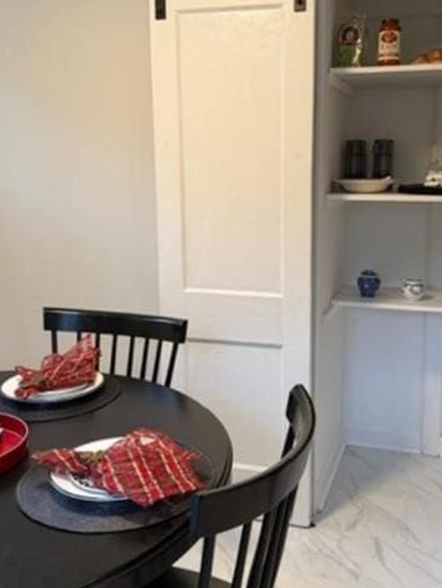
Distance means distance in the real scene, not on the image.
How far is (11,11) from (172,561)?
7.81 feet

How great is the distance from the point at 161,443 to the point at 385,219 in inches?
77.3

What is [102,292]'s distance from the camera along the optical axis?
2.85 meters

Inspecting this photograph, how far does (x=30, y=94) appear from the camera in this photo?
278cm

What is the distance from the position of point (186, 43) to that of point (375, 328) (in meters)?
1.60

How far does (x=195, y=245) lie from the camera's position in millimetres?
2585

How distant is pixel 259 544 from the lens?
1.21 m

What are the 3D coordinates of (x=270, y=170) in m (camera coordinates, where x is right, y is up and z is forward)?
(0.19, 0.47, 2.41)

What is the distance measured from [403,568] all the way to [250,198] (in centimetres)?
147

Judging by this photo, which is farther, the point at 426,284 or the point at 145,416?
the point at 426,284

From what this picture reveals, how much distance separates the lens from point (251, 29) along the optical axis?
2.34 m

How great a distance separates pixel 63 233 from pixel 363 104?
1477mm

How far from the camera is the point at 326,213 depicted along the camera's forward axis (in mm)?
2543

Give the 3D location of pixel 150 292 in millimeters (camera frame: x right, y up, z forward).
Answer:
(-296, 7, 2768)

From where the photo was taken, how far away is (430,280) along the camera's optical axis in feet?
9.70

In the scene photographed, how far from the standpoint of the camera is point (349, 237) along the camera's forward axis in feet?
10.1

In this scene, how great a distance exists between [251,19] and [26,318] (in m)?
1.63

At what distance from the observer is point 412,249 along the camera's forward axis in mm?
2970

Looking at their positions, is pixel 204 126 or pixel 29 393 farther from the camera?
pixel 204 126

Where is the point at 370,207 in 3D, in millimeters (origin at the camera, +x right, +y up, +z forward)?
(711, 412, 3001)

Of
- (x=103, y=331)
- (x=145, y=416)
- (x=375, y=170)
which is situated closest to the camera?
(x=145, y=416)

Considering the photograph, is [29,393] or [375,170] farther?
[375,170]

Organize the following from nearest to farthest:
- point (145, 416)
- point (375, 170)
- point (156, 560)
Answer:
point (156, 560), point (145, 416), point (375, 170)
